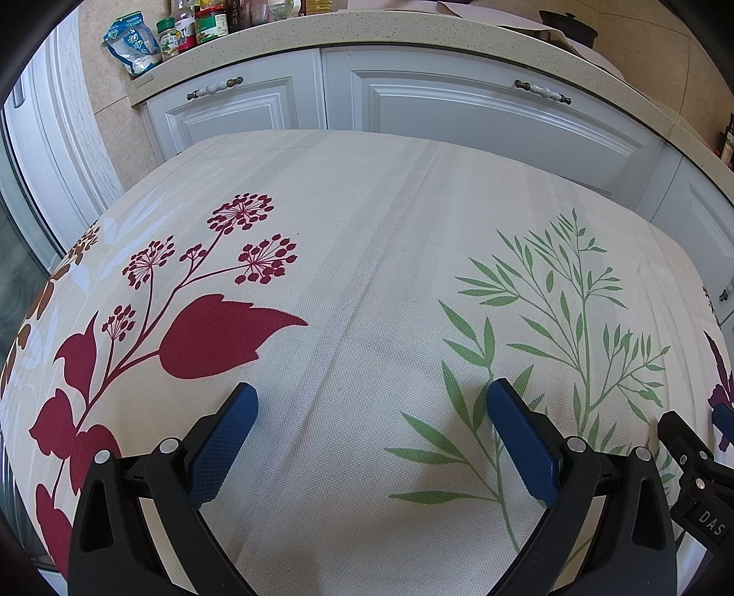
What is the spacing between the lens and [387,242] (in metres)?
0.16

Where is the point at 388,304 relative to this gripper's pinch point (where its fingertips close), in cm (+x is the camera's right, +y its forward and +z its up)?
(0.9, 0.7, 3.6)

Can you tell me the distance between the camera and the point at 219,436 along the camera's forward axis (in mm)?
76

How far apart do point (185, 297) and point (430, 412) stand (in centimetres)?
14.8

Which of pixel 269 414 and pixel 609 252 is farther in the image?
pixel 609 252

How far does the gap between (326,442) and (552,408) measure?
9.9 cm

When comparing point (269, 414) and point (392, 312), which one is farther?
point (392, 312)

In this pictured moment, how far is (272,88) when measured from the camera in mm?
357

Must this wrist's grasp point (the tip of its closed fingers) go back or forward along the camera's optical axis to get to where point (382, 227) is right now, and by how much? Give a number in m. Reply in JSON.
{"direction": "forward", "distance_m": 0.043}

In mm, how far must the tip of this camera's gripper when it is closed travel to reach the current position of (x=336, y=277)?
57

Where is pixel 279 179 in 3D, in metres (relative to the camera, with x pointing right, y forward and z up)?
(-0.081, 0.221, 0.112)

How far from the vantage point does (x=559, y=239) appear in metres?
0.17

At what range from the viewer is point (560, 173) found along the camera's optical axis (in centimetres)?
45.3

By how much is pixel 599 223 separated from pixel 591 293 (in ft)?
0.36

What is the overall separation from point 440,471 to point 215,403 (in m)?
0.10

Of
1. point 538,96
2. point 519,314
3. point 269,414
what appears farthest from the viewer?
point 538,96

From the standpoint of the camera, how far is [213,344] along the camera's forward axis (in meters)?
0.12

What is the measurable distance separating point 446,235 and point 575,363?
0.11 meters

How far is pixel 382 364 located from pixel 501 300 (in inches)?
2.84

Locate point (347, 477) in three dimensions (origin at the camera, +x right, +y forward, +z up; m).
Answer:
(-0.009, 0.090, -0.063)

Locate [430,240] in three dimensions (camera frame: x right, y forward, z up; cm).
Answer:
(3.6, 16.6, 4.0)

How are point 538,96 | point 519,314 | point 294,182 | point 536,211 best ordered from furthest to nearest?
point 538,96, point 294,182, point 536,211, point 519,314

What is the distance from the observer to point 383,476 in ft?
0.30

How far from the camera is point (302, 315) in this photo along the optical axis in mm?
134

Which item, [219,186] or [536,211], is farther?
[219,186]

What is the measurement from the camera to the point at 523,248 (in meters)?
0.16

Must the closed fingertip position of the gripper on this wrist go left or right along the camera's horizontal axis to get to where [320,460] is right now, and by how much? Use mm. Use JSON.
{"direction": "left", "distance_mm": 19}
